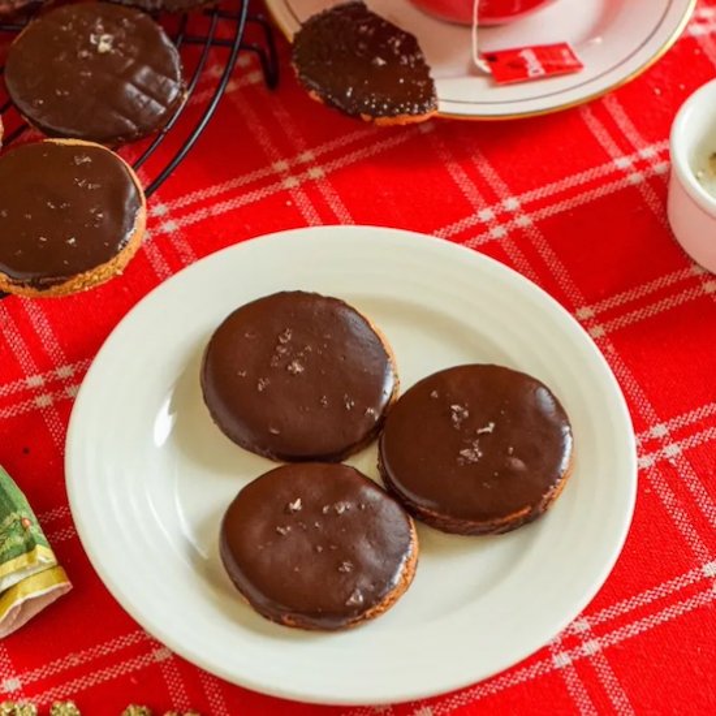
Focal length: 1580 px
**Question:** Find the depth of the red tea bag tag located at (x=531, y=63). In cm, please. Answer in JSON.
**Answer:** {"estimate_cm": 55.2}

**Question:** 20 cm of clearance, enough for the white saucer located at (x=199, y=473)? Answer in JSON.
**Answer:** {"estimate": true}

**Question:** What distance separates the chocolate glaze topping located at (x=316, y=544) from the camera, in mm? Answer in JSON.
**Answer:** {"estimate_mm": 439}

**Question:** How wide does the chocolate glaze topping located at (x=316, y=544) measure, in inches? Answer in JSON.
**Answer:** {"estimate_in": 2.2}

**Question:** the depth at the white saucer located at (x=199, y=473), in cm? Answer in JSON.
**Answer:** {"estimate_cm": 47.4}

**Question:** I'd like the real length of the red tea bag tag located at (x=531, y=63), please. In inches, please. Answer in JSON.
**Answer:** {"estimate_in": 1.3}

